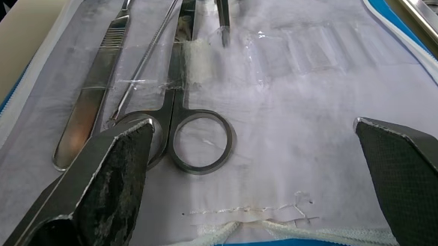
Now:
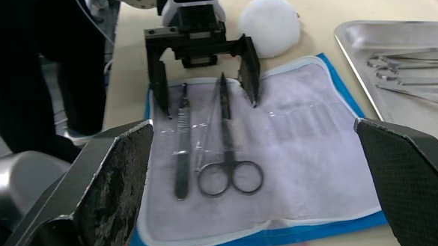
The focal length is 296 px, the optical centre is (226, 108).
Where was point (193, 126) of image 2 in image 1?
[126, 47]
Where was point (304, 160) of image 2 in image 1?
[312, 109]
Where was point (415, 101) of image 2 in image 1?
out of view
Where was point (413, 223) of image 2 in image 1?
on the gripper
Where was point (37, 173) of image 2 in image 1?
out of view
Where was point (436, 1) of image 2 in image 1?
out of view
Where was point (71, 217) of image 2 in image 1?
on the gripper
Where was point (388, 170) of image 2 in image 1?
on the gripper
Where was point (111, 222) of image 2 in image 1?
on the gripper
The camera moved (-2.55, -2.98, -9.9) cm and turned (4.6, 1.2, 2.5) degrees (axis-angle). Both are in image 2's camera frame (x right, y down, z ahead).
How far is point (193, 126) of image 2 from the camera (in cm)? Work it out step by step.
Same point in image 1: (126, 47)
Lens distortion: small
Without the rotation = (126, 47) rotated by (-4.6, -1.2, -2.5) degrees = (118, 76)
Parallax in x = 118 − 193 = -75 px
Pixels from centre = 118 − 226 = -108 px
Depth = (focal length × move right − pixels from centre × move ahead) / parallax = (296 × (-2.55) − (-108) × (-9.9)) / (-75) = (-754.8 − 1069.2) / (-75) = -1824 / (-75) = 24.3 cm
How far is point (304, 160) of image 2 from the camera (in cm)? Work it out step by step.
Same point in image 1: (312, 109)
Lens distortion: small
Without the rotation = (312, 109) rotated by (-4.6, -1.2, -2.5) degrees = (306, 129)
Parallax in y = 129 − 160 = -31 px
Pixels from centre = 129 − 108 = 21 px
Depth = (focal length × move down − pixels from centre × move ahead) / parallax = (296 × (-2.98) − 21 × (-9.9)) / (-31) = (-882.08 − (-207.9)) / (-31) = -674.18 / (-31) = 21.7 cm
